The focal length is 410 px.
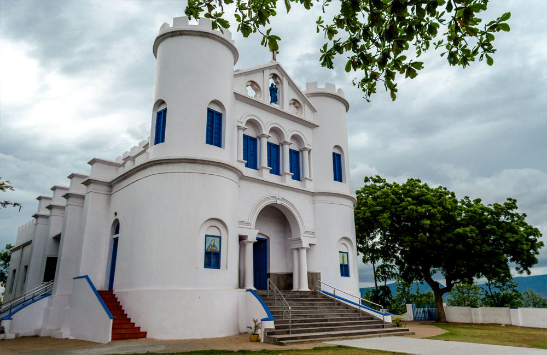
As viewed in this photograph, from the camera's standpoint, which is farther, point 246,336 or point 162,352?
point 246,336

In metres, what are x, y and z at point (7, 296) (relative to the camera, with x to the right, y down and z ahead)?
(-15.91, 7.16, 24.39)

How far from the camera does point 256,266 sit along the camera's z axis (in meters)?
17.0

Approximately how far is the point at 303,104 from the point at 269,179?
186 inches

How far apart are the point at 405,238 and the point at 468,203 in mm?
4376

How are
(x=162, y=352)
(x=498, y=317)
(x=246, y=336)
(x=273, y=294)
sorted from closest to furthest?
(x=162, y=352), (x=246, y=336), (x=273, y=294), (x=498, y=317)

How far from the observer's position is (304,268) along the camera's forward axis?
16.3 m

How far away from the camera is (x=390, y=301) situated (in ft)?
79.6

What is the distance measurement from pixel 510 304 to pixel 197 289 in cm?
1882

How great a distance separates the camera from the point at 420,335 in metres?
13.6

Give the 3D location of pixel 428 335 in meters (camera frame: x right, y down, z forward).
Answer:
(5.14, 5.27, 13.55)

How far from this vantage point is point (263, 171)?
53.4ft

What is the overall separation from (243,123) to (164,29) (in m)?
4.59

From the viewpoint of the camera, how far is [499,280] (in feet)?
66.3

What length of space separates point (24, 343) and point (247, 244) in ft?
24.6

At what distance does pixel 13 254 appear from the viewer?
25.9 m

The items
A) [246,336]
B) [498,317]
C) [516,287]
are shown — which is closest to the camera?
[246,336]

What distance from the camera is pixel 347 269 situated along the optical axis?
1772cm

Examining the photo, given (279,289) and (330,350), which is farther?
(279,289)

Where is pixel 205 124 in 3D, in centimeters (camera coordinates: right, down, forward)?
(-239, -189, 1442)

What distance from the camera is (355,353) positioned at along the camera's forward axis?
926 centimetres

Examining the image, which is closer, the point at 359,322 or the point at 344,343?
the point at 344,343

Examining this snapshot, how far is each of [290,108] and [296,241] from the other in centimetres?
622
